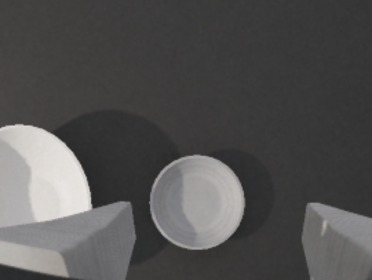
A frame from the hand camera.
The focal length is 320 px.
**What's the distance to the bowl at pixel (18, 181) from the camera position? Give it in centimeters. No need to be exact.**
33

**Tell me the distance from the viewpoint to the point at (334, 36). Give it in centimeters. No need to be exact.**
41

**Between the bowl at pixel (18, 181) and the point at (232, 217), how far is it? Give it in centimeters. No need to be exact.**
24

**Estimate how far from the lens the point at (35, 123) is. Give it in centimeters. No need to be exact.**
35

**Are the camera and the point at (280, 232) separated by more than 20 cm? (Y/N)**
Y

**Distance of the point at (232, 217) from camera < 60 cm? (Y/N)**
Y

